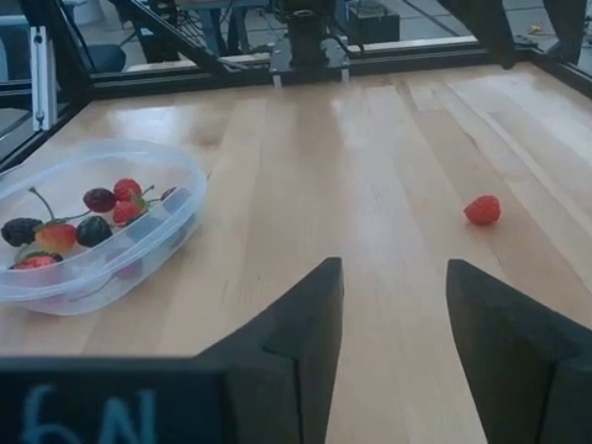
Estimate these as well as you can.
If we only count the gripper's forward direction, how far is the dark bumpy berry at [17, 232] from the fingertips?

19.5 centimeters

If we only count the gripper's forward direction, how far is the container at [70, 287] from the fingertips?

11.7 centimeters

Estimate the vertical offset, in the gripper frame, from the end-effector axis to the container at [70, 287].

down: 6.7 centimeters

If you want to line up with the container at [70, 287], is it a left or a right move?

left

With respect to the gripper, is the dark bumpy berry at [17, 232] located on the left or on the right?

left

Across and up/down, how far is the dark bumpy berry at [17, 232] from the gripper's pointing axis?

left: 27.8 centimeters / down: 6.2 centimeters

